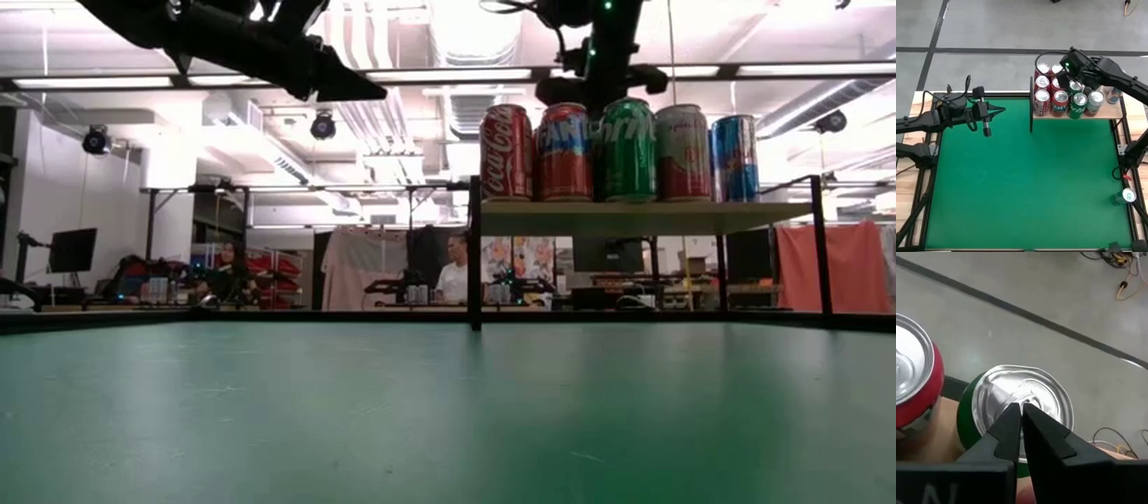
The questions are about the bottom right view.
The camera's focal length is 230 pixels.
Compared with the point at [1009, 441], the point at [1060, 273] is farther from the lens by 1.90 m.
Of the point at [1016, 375] and the point at [1067, 342], the more distant from the viewpoint is the point at [1067, 342].
Along the camera's viewing axis, the point at [1064, 290] is 1.90 m out.
Of the point at [1096, 285] and the point at [934, 322], nearest the camera position is the point at [934, 322].
Going straight from the point at [1009, 441] to the point at [1067, 342] covers 1.66 m.
